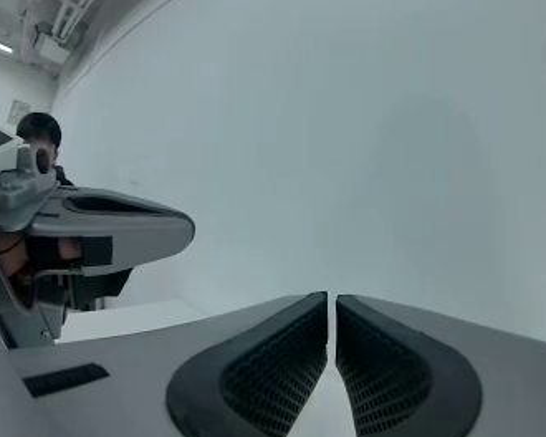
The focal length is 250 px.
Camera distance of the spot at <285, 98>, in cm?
Depth: 54.6cm.

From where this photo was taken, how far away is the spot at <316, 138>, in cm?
Somewhere near 49.3cm.

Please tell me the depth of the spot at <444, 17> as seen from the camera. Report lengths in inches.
It's about 12.4in away.

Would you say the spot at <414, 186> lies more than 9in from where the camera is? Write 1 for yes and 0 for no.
1

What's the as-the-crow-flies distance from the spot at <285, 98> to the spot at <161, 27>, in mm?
The distance is about 1045mm.

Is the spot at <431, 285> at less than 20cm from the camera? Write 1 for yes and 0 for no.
0

